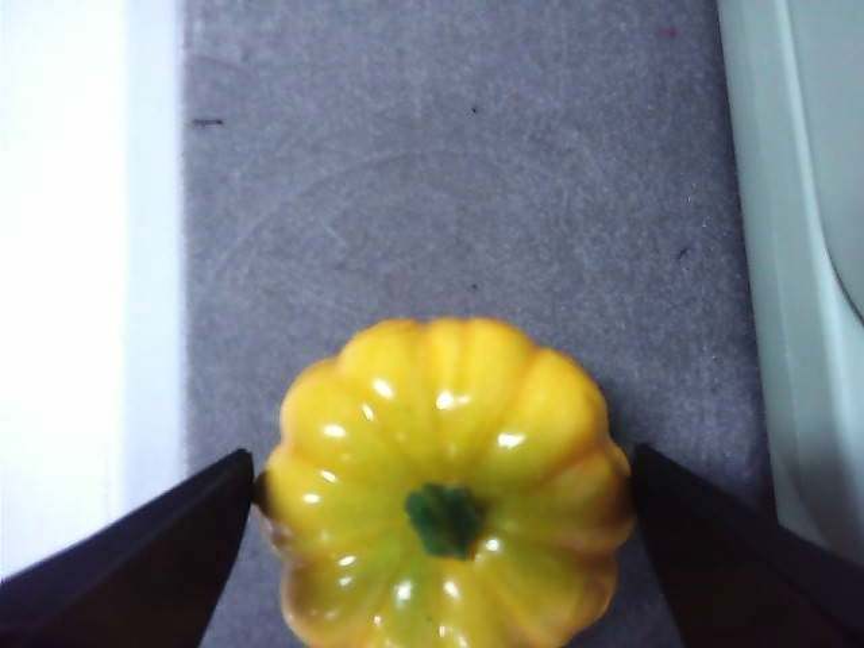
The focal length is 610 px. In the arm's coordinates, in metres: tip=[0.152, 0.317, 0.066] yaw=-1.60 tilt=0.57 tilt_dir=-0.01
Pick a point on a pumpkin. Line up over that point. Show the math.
Pumpkin: pixel (446, 404)
Spot straight below the gripper: (447, 468)
Error right in the image ~ -0.001 m
Error up in the image ~ 0.011 m
Image right, in the arm's axes = (cos(yaw), sin(yaw)) = (cos(-1.60), sin(-1.60)) = (-0.029, -1.000)
Image up, in the arm's axes = (-sin(yaw), cos(yaw)) = (1.000, -0.029)
Move = error right * image right + error up * image up = -0.001 * (-0.029, -1.000) + 0.011 * (1.000, -0.029) = (0.011, 0.001) m
Goal = tip + move = (0.152, 0.317) + (0.011, 0.001) = (0.163, 0.318) m
Distance to move = sqrt(0.011**2 + 0.001**2) = 0.011 m
Lined up before moving (within 0.02 m)? 0.011 < 0.02, so yes
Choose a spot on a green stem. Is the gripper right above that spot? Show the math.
Green stem: pixel (446, 521)
Spot straight below the gripper: (447, 468)
Error right in the image ~ -0.001 m
Error up in the image ~ -0.008 m
Image right, in the arm's axes = (cos(yaw), sin(yaw)) = (cos(-1.60), sin(-1.60)) = (-0.029, -1.000)
Image up, in the arm's axes = (-sin(yaw), cos(yaw)) = (1.000, -0.029)
Move = error right * image right + error up * image up = -0.001 * (-0.029, -1.000) + (-0.008) * (1.000, -0.029) = (-0.008, 0.001) m
Goal = tip + move = (0.152, 0.317) + (-0.008, 0.001) = (0.144, 0.318) m
Distance to move = sqrt((-0.008)**2 + 0.001**2) = 0.008 m
Lined up (within 0.02 m)? 0.008 < 0.02, so yes
